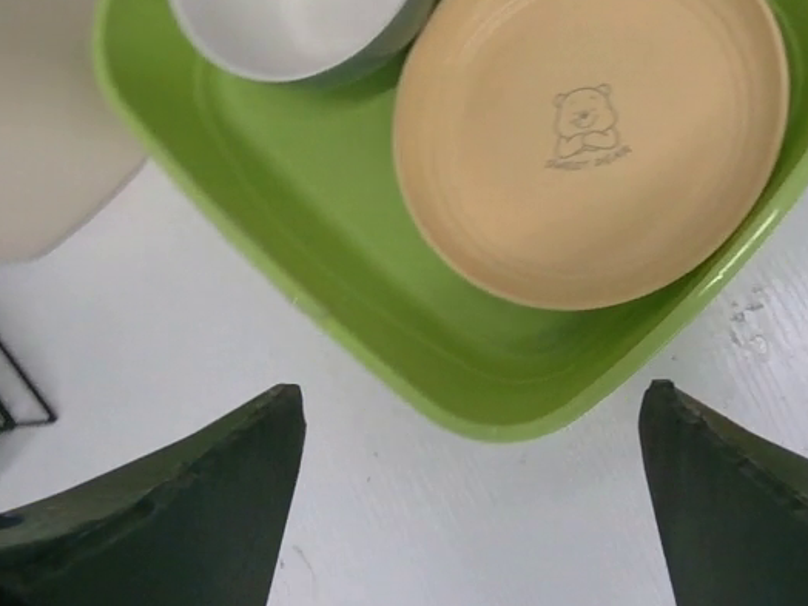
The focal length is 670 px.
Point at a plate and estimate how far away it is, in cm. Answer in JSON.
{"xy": [592, 110], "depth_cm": 34.9}
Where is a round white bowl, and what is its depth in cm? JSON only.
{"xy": [296, 10], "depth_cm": 41.2}
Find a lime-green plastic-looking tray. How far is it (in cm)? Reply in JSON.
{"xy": [273, 148], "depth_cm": 42.4}
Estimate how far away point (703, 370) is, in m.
0.358
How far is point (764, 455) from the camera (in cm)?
9.9
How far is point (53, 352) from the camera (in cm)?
48.1
